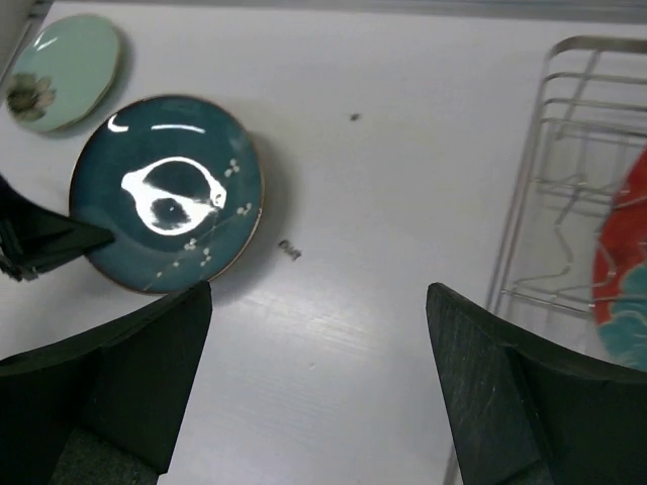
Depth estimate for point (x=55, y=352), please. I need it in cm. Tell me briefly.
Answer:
Approximately 8.0 cm.
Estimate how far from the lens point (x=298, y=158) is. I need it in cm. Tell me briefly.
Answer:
45.4 cm from the camera.
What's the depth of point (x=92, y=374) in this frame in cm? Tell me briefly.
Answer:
7.7 cm from the camera.
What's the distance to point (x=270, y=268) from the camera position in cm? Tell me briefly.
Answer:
Roughly 42.7 cm.
